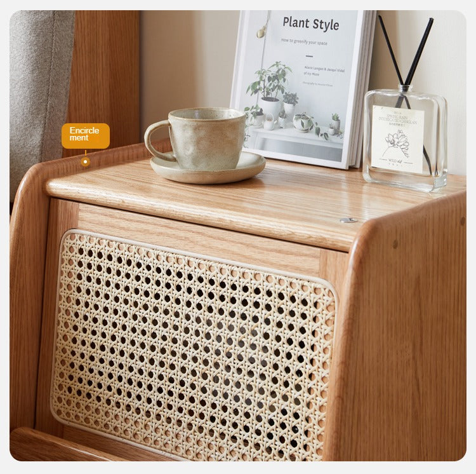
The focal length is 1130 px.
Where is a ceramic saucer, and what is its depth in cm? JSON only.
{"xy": [210, 176], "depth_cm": 140.7}
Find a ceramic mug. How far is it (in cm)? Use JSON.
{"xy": [202, 138], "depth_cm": 140.1}
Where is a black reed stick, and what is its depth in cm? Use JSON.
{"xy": [410, 72], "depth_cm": 143.6}
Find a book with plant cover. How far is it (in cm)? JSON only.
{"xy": [303, 84], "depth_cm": 154.4}
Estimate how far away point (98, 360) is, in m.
1.421
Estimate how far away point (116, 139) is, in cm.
172.8
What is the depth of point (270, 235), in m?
1.286
